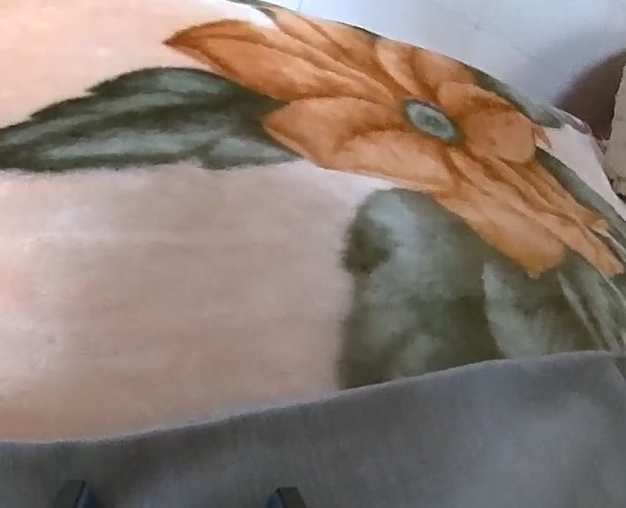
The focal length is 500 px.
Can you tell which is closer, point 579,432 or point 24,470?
point 24,470

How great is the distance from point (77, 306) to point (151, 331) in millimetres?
27

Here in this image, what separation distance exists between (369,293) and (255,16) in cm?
39.8

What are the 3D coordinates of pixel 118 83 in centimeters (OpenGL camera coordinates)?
(-12.9, 12.8, -32.6)

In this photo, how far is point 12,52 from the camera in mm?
309

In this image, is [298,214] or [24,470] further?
[298,214]

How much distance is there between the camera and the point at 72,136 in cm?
24.3

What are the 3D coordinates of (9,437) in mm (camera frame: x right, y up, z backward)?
(-78, -46, -106)

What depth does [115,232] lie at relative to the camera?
0.18 meters

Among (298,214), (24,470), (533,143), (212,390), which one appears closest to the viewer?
(24,470)

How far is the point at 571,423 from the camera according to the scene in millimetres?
183

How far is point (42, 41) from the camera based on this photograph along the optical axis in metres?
0.33

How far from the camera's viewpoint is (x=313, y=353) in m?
0.17

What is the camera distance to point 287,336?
0.17m

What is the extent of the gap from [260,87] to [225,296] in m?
0.27

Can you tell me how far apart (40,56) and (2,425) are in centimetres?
31.2

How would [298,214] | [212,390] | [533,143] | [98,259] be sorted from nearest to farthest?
1. [212,390]
2. [98,259]
3. [298,214]
4. [533,143]

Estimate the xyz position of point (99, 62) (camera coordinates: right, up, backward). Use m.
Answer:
(-0.149, 0.154, -0.339)

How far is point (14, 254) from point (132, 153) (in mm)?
100

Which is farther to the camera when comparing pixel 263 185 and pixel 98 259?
pixel 263 185

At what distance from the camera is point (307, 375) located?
16.3 centimetres

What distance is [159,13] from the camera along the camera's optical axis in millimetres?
427

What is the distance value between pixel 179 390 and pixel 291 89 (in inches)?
13.43
